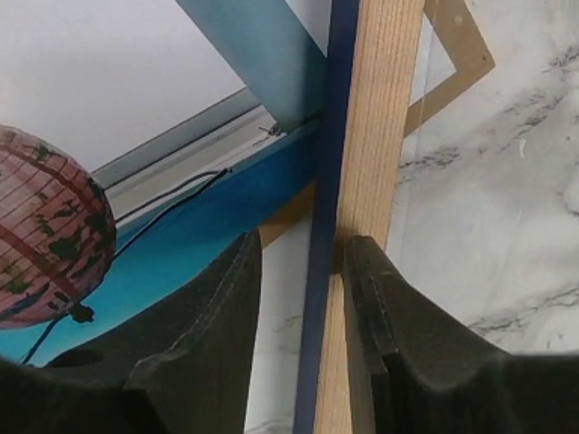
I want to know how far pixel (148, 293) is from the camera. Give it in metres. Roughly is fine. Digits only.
0.17

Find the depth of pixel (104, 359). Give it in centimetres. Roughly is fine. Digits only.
8

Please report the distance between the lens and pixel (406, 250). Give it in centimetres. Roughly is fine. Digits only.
19

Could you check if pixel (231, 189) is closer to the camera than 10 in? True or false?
True

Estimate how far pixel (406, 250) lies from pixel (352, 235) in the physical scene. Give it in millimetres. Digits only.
45

